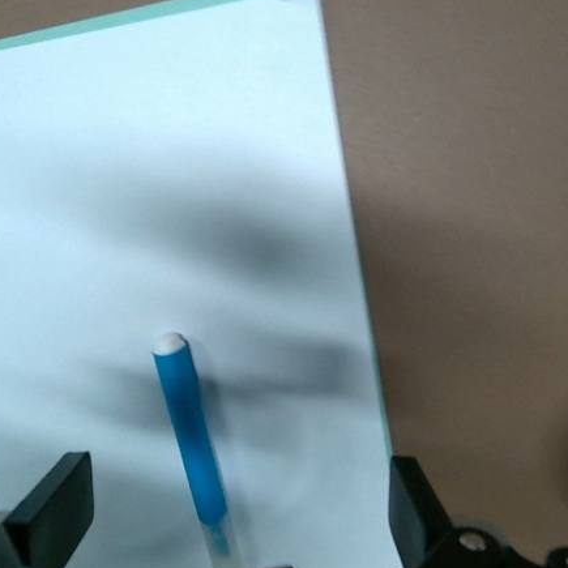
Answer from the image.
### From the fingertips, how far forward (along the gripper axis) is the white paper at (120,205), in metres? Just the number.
0.077

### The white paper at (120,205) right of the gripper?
No

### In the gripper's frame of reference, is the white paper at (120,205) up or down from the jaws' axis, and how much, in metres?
0.087 up

